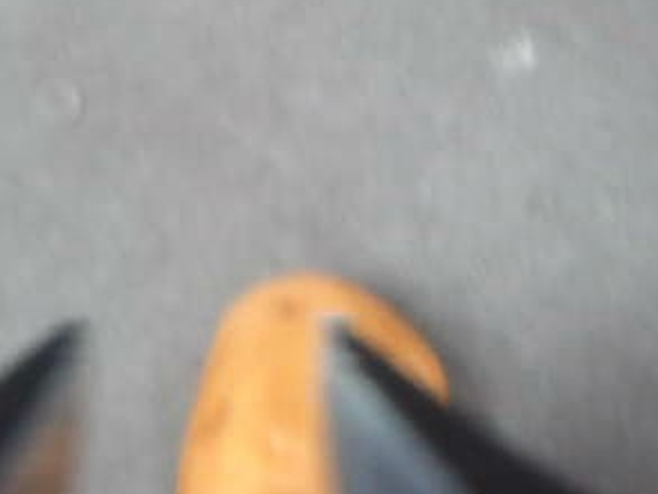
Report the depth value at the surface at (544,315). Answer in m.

0.28 metres, roughly.

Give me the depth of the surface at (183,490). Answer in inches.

9 inches, roughly.

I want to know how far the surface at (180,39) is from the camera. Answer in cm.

Depth: 33 centimetres.

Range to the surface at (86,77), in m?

I'd estimate 0.33 metres.

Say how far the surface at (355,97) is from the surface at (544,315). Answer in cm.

Approximately 9 centimetres.

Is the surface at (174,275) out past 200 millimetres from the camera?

Yes.

